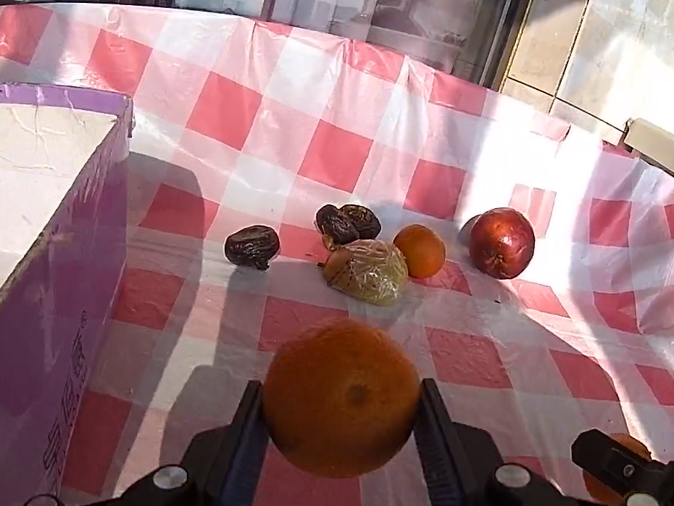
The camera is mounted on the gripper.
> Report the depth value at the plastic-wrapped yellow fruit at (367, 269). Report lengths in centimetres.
31.4 centimetres
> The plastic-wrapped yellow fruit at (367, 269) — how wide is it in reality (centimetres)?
5.6 centimetres
